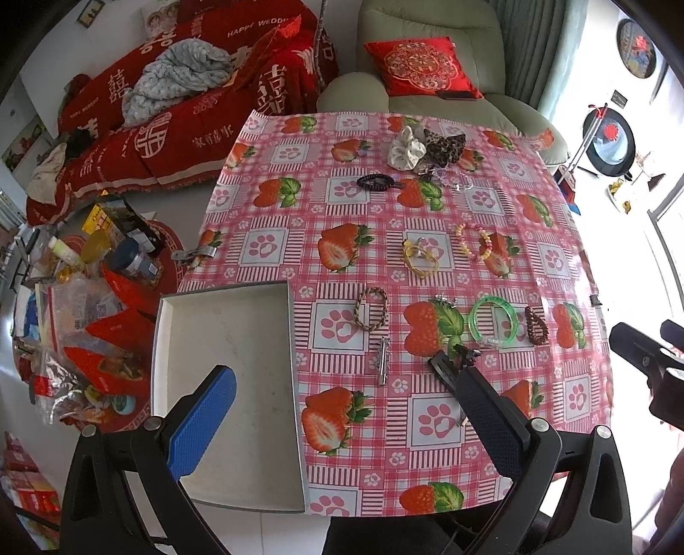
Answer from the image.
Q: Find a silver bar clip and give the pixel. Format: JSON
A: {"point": [383, 358]}
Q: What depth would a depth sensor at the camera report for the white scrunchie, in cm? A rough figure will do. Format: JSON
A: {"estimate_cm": 45}
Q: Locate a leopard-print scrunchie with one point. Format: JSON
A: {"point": [445, 145]}
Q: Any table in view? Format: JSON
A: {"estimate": true}
